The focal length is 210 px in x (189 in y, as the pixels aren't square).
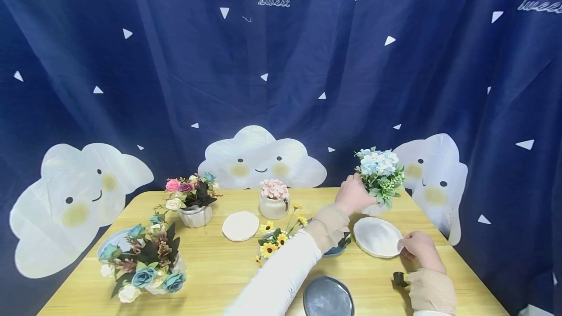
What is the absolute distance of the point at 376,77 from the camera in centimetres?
56.3

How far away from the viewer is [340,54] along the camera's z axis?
53.3 cm

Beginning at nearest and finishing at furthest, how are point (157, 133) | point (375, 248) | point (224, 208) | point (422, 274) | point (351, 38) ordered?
1. point (422, 274)
2. point (351, 38)
3. point (375, 248)
4. point (157, 133)
5. point (224, 208)

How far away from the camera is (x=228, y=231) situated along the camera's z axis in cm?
60.2

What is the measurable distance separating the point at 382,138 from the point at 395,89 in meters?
0.176

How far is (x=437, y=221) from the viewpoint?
64.9 cm

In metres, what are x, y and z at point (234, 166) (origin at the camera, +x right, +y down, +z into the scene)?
(-0.171, 0.035, 0.718)

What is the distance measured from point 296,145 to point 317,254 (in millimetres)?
390

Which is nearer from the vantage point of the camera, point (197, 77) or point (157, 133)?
point (197, 77)

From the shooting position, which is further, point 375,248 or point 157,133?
point 157,133

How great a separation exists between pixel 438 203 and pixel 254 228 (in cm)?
57.8

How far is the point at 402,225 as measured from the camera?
62.3 cm

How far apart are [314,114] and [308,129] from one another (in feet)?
0.190

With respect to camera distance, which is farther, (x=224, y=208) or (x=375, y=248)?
(x=224, y=208)

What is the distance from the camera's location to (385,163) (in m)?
0.463

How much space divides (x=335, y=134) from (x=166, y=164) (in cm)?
59.0

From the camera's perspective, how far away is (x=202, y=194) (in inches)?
24.11

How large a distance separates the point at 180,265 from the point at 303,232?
0.306m

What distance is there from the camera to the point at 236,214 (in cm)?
63.2

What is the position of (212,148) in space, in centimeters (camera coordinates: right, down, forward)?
(-23.2, -3.4, 68.1)

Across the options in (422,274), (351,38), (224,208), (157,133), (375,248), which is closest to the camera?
(422,274)

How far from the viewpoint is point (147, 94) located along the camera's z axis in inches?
21.94

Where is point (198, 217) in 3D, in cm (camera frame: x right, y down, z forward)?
(-24.5, 19.1, 59.5)
